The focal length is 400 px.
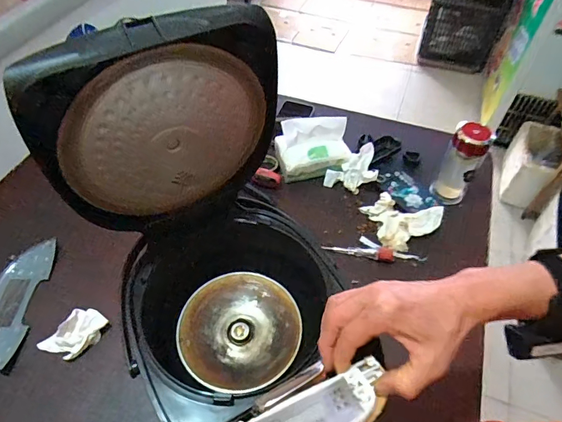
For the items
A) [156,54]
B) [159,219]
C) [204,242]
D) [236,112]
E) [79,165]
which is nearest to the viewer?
[156,54]

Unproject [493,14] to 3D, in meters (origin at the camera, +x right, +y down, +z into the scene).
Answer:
(1.167, -1.076, 2.209)

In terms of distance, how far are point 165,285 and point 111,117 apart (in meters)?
0.266

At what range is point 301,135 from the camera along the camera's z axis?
80.2 centimetres

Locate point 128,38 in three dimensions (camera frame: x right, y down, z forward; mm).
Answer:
(-137, -154, 360)

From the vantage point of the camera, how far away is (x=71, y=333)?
2.009 feet

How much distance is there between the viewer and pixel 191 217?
573mm

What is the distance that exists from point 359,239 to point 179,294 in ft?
1.137

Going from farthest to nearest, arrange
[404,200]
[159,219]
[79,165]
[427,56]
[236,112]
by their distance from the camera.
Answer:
[427,56] → [404,200] → [159,219] → [236,112] → [79,165]

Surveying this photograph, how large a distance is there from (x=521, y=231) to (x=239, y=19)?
5.377 ft

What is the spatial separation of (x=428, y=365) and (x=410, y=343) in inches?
0.87

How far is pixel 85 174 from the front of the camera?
432mm

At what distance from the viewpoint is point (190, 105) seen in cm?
43.7

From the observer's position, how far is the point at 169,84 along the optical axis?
0.405 m

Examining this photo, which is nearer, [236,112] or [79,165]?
[79,165]

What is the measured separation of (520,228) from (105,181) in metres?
1.690

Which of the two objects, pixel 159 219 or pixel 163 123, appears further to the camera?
pixel 159 219

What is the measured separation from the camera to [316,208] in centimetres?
79.3

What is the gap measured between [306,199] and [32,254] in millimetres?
505

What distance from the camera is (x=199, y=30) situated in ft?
1.238

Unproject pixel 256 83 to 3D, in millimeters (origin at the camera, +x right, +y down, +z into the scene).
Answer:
(-28, -145, 459)

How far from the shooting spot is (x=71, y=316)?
611 millimetres

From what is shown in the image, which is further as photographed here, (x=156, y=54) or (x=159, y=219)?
(x=159, y=219)
